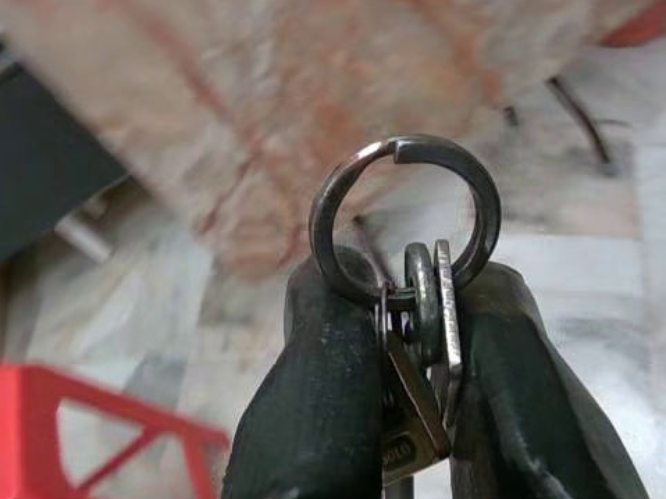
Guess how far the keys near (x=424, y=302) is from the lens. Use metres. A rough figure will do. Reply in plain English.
The keys near (x=424, y=302) has a depth from the camera of 0.08 m.
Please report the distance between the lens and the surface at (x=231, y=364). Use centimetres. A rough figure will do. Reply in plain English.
The distance from the camera to the surface at (x=231, y=364) is 112 cm.
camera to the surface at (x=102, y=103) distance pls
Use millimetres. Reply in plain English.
Seen from the camera, the surface at (x=102, y=103) lies at a depth of 680 mm.
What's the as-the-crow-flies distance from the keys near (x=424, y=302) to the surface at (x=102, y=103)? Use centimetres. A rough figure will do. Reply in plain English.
The actual distance between the keys near (x=424, y=302) and the surface at (x=102, y=103) is close to 69 cm.
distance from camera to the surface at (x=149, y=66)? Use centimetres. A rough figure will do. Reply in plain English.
The distance between the lens and the surface at (x=149, y=66) is 68 cm.
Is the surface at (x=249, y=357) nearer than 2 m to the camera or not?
yep
